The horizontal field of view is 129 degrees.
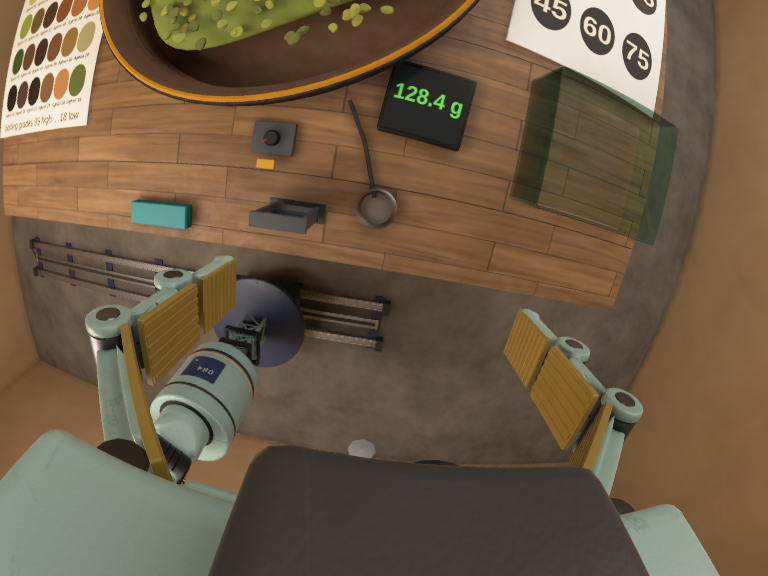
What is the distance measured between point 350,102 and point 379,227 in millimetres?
342

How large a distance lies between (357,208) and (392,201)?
0.094 meters

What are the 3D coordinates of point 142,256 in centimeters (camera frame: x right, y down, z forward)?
(-147.4, -19.2, 171.6)

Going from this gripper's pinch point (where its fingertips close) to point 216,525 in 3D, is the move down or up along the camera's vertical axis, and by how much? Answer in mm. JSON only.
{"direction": "down", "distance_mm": 17}

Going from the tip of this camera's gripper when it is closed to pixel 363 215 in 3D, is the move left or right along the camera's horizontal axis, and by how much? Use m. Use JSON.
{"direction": "left", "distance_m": 0.050}

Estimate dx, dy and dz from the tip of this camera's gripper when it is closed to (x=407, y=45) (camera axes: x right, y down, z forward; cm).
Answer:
(5.4, -52.0, 38.4)

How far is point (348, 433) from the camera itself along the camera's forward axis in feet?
7.148

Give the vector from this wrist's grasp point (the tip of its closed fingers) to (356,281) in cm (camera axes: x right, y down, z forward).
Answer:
(-13.9, -4.6, 158.1)

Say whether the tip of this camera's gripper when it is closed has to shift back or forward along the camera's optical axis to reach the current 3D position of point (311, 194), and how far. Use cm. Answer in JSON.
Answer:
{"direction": "forward", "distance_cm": 67.9}

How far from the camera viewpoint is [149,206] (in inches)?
32.94

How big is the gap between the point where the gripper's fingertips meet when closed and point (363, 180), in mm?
732

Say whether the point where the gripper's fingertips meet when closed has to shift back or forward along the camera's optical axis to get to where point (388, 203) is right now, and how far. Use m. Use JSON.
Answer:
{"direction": "forward", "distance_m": 0.685}

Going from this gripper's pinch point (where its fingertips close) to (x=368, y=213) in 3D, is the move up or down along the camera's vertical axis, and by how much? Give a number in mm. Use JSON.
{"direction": "up", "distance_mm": 211}

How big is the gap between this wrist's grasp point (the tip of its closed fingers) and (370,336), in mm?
1707

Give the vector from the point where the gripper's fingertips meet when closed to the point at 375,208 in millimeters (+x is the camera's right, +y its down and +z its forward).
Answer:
(-18, -224, 690)

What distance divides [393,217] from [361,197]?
0.099 m

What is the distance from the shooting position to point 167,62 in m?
0.688

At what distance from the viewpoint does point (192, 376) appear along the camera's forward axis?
943 millimetres

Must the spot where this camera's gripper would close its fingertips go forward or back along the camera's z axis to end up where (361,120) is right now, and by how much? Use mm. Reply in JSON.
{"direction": "forward", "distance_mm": 609}

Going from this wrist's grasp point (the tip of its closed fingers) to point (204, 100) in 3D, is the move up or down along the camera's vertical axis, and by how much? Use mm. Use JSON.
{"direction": "up", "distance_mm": 436}
